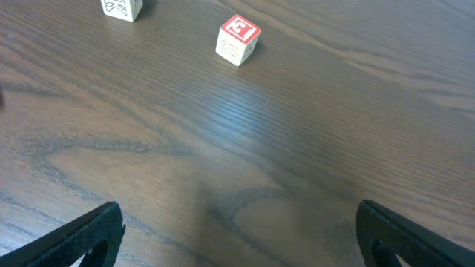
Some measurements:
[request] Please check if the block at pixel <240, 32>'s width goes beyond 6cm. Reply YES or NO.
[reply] NO
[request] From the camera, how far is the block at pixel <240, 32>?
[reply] 221mm
